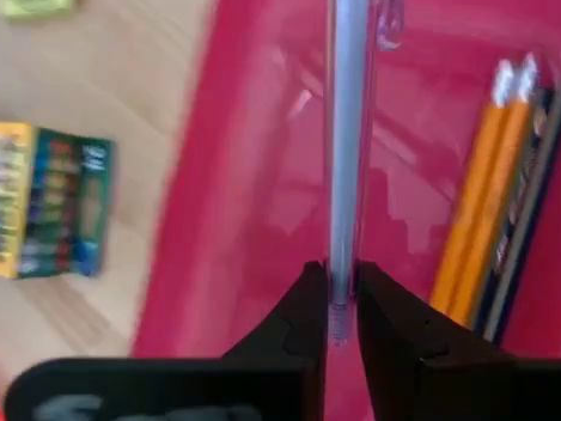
(1) Which object, the pen near (341,136) or pixel (172,58), has more distance to the camera?
Solution: pixel (172,58)
(2) How far away from the viewer does the pencils near (489,199) sit? Report lengths in centimetres. Leave out the unit.
Solution: 14.1
(3) Tell me the distance from the camera to pixel (129,181). Report lengths in centimetres. Leave out the unit.
Solution: 19.8
(4) depth of the pink case near (275,174)
Report lengths in centimetres. Leave out the unit.
Solution: 17.6
(5) Which is nearer in depth, pixel (419,290) or pixel (98,267)?
Solution: pixel (419,290)
(6) Report the depth value at pixel (553,268). Report lengths in centimetres. Leave out the unit.
Solution: 12.7
(7) So how far away from us is pixel (237,267) in this picture? Report lengths in centimetres. Leave out the unit.
Solution: 18.1
